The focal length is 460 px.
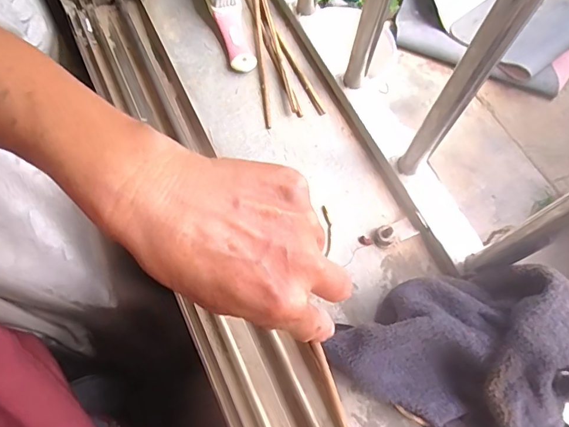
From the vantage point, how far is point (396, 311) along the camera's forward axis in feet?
1.194

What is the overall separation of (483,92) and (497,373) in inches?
60.90

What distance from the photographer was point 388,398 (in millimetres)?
360

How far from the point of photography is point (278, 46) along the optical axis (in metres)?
0.497

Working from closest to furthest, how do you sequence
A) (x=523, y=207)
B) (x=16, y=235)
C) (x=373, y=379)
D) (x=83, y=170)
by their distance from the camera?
(x=83, y=170) → (x=373, y=379) → (x=16, y=235) → (x=523, y=207)

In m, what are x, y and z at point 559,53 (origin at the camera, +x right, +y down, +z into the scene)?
(0.937, -0.549, 1.615)

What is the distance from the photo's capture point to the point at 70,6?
0.463m

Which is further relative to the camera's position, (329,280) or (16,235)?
(16,235)

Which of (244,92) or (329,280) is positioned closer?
(329,280)

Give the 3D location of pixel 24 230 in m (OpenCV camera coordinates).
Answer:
(-0.236, 0.016, 0.404)

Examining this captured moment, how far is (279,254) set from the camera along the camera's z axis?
21.2 centimetres

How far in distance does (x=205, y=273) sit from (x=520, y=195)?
59.05 inches

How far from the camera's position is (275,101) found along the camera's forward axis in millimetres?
476

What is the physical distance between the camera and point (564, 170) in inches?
60.52

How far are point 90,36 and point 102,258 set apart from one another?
0.243m

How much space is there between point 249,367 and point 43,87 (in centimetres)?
25.1

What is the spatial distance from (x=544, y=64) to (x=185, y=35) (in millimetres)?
1541

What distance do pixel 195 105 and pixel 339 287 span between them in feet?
0.982

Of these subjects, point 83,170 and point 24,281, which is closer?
point 83,170

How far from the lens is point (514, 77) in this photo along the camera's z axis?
1.597 m

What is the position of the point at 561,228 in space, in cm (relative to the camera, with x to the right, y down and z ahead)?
(84.0, 4.2, 147.0)

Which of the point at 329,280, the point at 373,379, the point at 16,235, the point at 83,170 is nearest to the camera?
the point at 83,170

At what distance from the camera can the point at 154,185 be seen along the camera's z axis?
0.203 m
